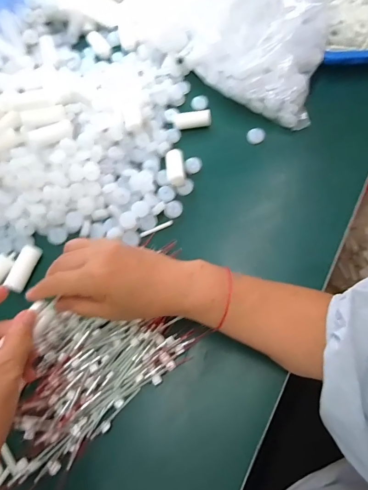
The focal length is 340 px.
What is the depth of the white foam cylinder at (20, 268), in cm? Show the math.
Edges: (34, 245), (10, 290)
Physical span: about 5.8 cm
Apparent span = sqrt((34 - 10)^2 + (290 - 245)^2) = 51 px
Distance from the camera = focal length * physical span / apparent span = 340 * 5.8 / 51 = 38.7 cm
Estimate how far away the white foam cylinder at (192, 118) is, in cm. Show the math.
Edges: (173, 122), (211, 117)
Physical span: about 5.4 cm
Apparent span = sqrt((211 - 173)^2 + (122 - 117)^2) = 38 px
Distance from the camera = focal length * physical span / apparent span = 340 * 5.4 / 38 = 48.3 cm
